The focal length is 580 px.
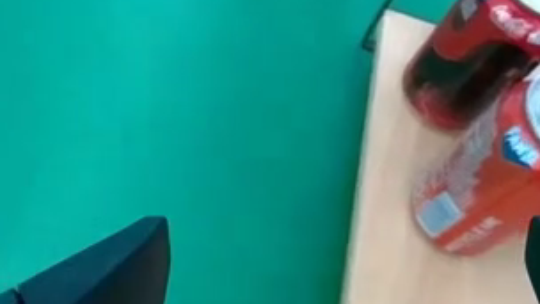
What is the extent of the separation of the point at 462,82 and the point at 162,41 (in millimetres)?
220

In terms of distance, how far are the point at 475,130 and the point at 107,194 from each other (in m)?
0.227

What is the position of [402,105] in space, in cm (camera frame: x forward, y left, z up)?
(40.7, -9.5, 3.3)

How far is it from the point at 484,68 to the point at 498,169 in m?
0.084

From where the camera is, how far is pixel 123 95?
1.335ft

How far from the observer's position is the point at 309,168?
1.372 ft

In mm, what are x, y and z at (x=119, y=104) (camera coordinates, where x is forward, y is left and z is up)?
(402, 103, 33)

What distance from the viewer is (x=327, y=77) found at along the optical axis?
461 mm

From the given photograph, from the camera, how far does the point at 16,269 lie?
13.31 inches

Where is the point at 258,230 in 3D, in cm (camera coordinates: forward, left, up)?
(38.6, 0.7, -5.2)

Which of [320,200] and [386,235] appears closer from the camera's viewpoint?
[386,235]

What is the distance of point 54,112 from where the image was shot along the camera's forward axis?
0.387m

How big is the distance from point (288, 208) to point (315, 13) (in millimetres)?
183

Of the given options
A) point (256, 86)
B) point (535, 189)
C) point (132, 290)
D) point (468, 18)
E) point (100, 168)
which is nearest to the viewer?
point (132, 290)

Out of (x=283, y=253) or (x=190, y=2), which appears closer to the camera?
(x=283, y=253)

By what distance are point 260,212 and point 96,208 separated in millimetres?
105

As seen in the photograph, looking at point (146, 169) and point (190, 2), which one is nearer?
point (146, 169)

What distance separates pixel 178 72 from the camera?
1.402 feet

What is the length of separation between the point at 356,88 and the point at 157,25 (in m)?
0.163

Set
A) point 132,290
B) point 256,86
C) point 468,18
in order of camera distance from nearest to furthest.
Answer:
point 132,290 < point 468,18 < point 256,86

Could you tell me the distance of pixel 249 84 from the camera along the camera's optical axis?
0.438 m

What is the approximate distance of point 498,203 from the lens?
298 mm

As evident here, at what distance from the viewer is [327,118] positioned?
443mm
